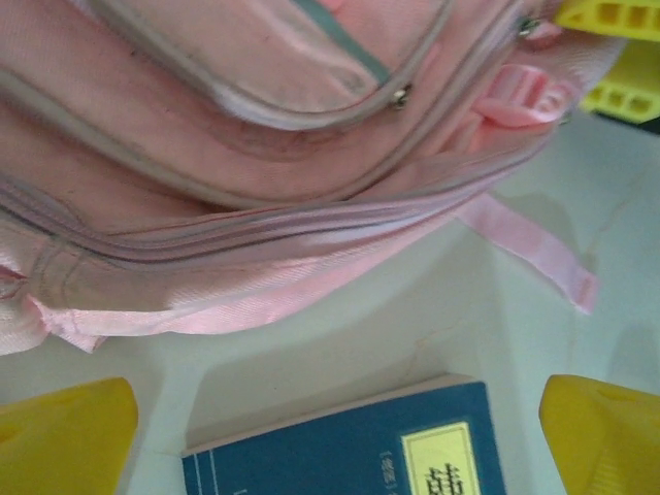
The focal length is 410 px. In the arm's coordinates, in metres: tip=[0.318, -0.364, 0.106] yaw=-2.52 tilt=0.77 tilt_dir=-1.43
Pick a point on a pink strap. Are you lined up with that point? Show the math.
Pink strap: at (507, 229)
Where the gripper would land if lowered vertically: (254, 371)
Offset right in the image ≈ 0.144 m
Offset up in the image ≈ 0.074 m
Image right, in the arm's axes = (cos(yaw), sin(yaw)) = (cos(-2.52), sin(-2.52)) = (-0.813, -0.582)
Image up, in the arm's axes = (-sin(yaw), cos(yaw)) = (0.582, -0.813)
Move = offset right · image right + offset up · image up = 0.144 · (-0.813, -0.582) + 0.074 · (0.582, -0.813) = (-0.074, -0.144) m
Goal = tip + move = (0.318, -0.364) + (-0.074, -0.144) = (0.244, -0.508) m
Distance to move = √((-0.074)² + (-0.144)²) = 0.162 m
Lined up (within 0.02 m)? 0.162 ≥ 0.02, so no
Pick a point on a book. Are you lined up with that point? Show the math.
Book: at (420, 438)
Where the gripper would land if lowered vertically: (254, 371)
Offset right in the image ≈ 0.069 m
Offset up in the image ≈ -0.030 m
Image right, in the arm's axes = (cos(yaw), sin(yaw)) = (cos(-2.52), sin(-2.52)) = (-0.813, -0.582)
Image up, in the arm's axes = (-sin(yaw), cos(yaw)) = (0.582, -0.813)
Move = offset right · image right + offset up · image up = 0.069 · (-0.813, -0.582) + (-0.030) · (0.582, -0.813) = (-0.074, -0.016) m
Goal = tip + move = (0.318, -0.364) + (-0.074, -0.016) = (0.244, -0.380) m
Distance to move = √((-0.074)² + (-0.016)²) = 0.076 m
Lined up (within 0.02 m)? 0.076 ≥ 0.02, so no
